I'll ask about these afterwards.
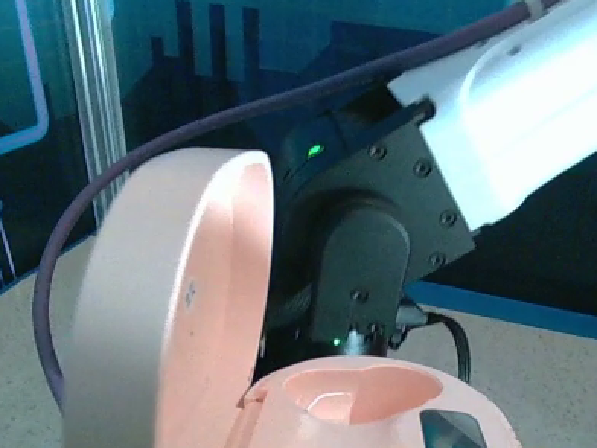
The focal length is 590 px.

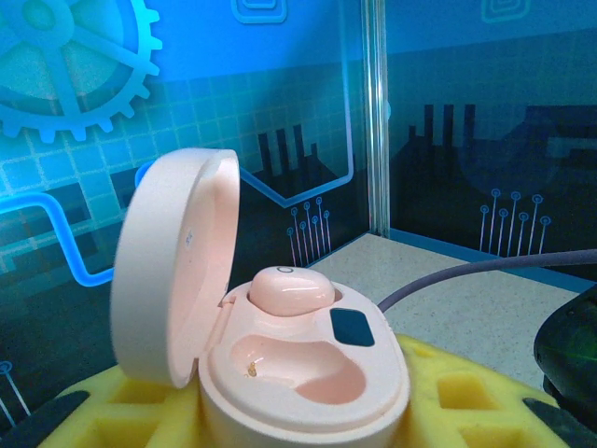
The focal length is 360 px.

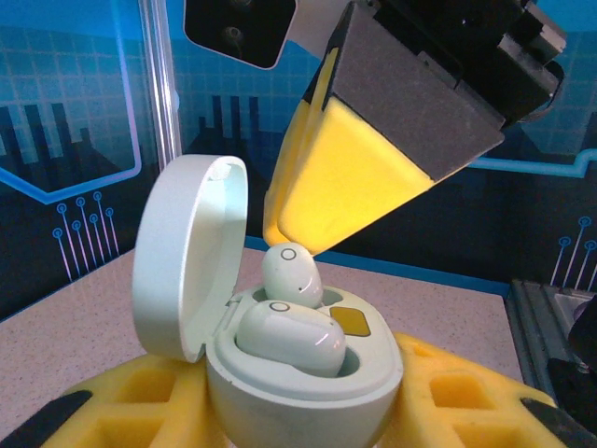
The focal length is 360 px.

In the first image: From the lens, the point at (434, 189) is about 20.6 cm away.
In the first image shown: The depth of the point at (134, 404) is 5.0 cm.
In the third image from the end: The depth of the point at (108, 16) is 76.7 cm.
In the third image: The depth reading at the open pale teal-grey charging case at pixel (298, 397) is 6.3 cm.
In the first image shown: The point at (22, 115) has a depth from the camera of 72.6 cm.
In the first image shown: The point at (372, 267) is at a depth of 20.1 cm.
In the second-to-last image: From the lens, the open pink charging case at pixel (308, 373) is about 7.0 cm away.
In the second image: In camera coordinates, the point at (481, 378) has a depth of 6.7 cm.
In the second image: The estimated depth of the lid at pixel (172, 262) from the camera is 5.3 cm.
